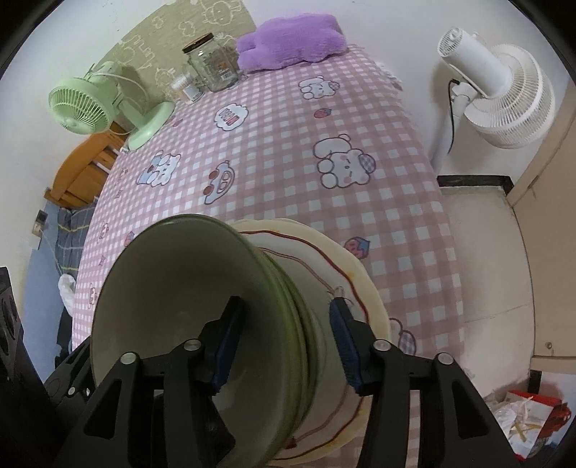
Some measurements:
What's the range from the camera to the surface at (x=103, y=253)? [centimeters] A rough figure will do. Tell me briefly.
Answer: I'd estimate 34 centimeters.
distance camera the surface at (x=372, y=71)
[centimeters] A rough figure will do. Tell me briefly.
Answer: 27 centimeters or so.
What distance is the surface at (x=238, y=76) from the camera at? [centimeters] A rough figure will do. Tell me briefly.
Answer: Roughly 38 centimeters from the viewpoint.
From the camera, how far is the surface at (x=194, y=248)? [centimeters] A rough figure will do. Tell me briefly.
Answer: 10 centimeters.
Is the surface at (x=403, y=148) or is the surface at (x=148, y=316) the farther one from the camera? Tell me briefly.
Answer: The surface at (x=403, y=148) is the more distant one.
Tell me the distance from the viewpoint to the surface at (x=98, y=282). [centimeters] A rough figure will do. Tell me briefly.
Answer: The camera is 32 centimeters from the surface at (x=98, y=282).
Tell me how far it is between the surface at (x=372, y=71) and the surface at (x=194, y=248). [centimeters] A rough figure will do. Tell me briefly.
Answer: They're about 39 centimeters apart.
